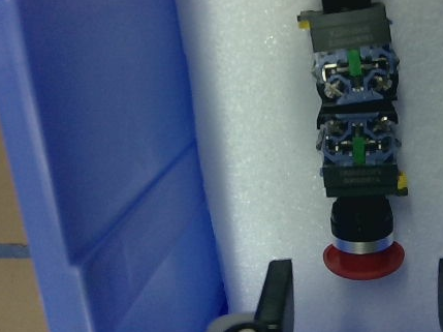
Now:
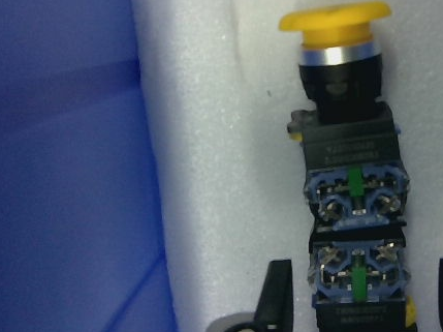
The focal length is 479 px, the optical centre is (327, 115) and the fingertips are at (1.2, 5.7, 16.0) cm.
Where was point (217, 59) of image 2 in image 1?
out of view
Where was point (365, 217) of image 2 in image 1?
[362, 93]
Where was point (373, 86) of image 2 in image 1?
out of view
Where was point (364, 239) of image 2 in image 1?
[362, 112]
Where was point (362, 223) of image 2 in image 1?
[360, 98]
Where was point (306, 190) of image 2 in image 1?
[313, 71]
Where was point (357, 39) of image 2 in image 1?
out of view
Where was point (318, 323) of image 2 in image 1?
[325, 185]
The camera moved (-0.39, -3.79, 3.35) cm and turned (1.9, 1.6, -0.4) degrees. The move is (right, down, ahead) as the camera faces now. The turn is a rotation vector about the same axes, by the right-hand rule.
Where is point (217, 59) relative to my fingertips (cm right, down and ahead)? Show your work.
In image 1: out of view, so can't triangulate
Depth by eye ≈ 18.5 cm
Right of the camera = (x - centre x) · depth / focal length = (217 - 327) · 18.5 / 479 = -4.2 cm
Down from the camera = (y - centre y) · depth / focal length = (59 - 115) · 18.5 / 479 = -2.2 cm
From the fingertips = (right, down, depth) - fingertips = (-4.2, -2.2, 18.5) - (1.2, 5.7, 16.0) = (-5.4, -7.9, 2.5) cm
Between the fingers? no
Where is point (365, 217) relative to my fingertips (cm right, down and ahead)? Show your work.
In image 1: (362, 93)
Lens distortion: small
Without the rotation = (362, 93) rotated by (-1.9, -1.6, 0.4) degrees = (349, 109)
Shift in y = 109 - 217 = -108 px
Pixels from centre = 109 - 115 = -6 px
Depth = (focal length · move down - pixels from centre · move ahead) / shift = (479 · (-3.79) - (-6) · 3.35) / (-108) = (-1815.41 - (-20.1)) / (-108) = -1795.31 / (-108) = 16.6 cm
Right of the camera = (x - centre x) · depth / focal length = (365 - 327) · 16.6 / 479 = 1.3 cm
Down from the camera = (y - centre y) · depth / focal length = (217 - 115) · 16.6 / 479 = 3.5 cm
From the fingertips = (right, down, depth) - fingertips = (1.3, 3.5, 16.6) - (1.2, 5.7, 16.0) = (0.1, -2.2, 0.6) cm
Between the fingers? no
